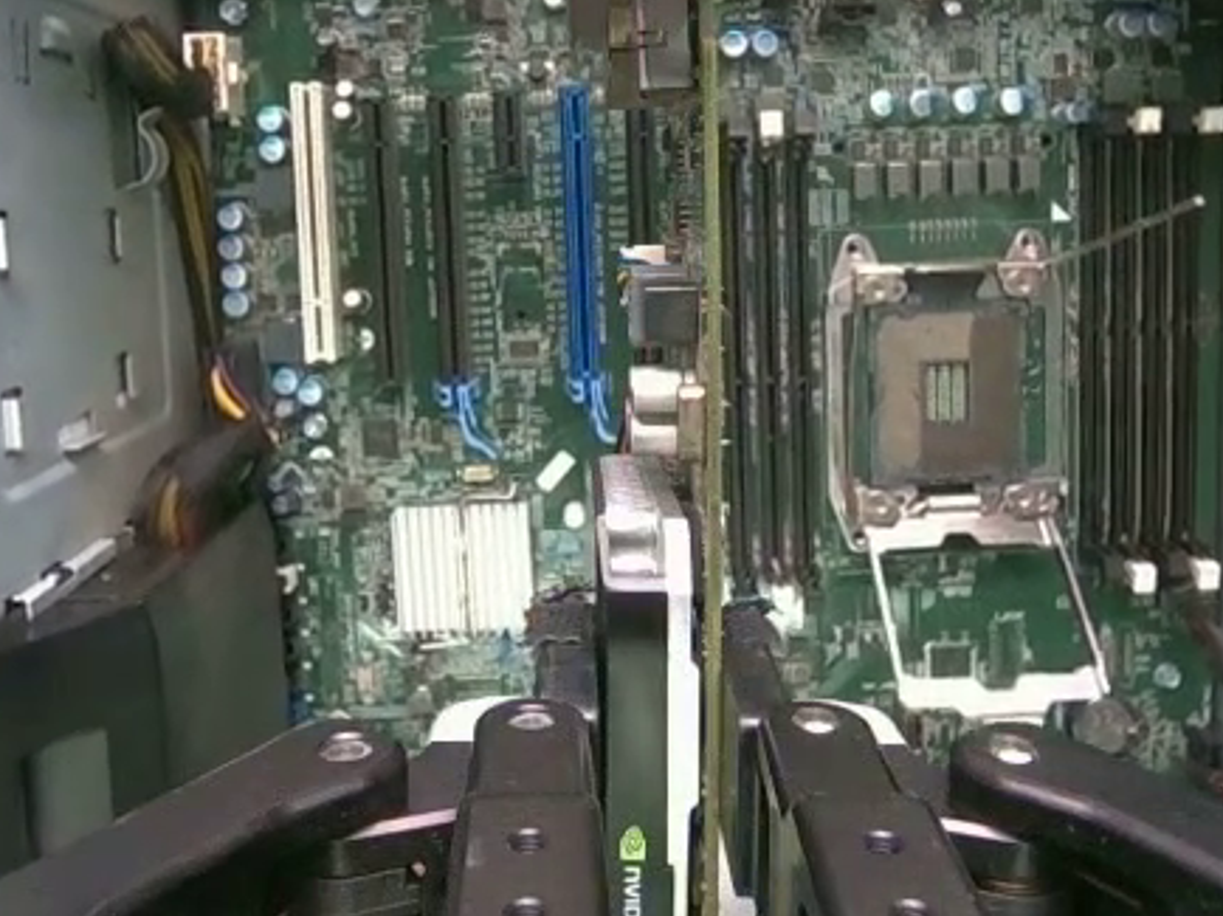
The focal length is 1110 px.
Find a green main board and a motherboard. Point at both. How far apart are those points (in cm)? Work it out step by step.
Green main board: pixel (1035, 9), depth ≈ 34.8 cm
Motherboard: pixel (973, 91), depth ≈ 34.9 cm
Offset in the image plane ≈ 3.2 cm
Depth offset = 34.9 - 34.8 = 0.1 cm
Distance = sqrt(offset in the image plane^2 + depth offset^2) = sqrt(3.2^2 + 0.1^2) = 3.2 cm
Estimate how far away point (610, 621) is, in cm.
13.0
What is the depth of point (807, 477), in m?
0.357
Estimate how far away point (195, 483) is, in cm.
28.9
